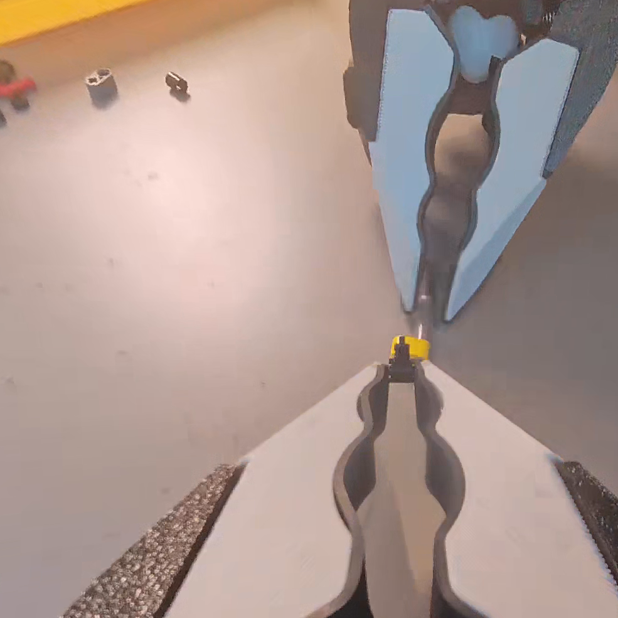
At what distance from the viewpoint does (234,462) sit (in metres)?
0.180

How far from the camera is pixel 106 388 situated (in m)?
0.202

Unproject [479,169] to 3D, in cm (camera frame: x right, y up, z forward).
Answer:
(9.3, 7.1, 27.8)

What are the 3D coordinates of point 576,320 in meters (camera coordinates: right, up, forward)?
(0.121, -0.005, 0.213)

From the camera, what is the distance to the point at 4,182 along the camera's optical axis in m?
0.272

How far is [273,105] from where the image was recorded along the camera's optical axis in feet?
1.018

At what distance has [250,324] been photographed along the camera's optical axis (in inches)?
8.60

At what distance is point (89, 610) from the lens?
0.228 ft

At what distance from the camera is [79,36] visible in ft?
1.136

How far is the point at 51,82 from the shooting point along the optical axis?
1.049 ft

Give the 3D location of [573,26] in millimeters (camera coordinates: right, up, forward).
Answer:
(91, 93, 180)

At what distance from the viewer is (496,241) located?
0.196 meters
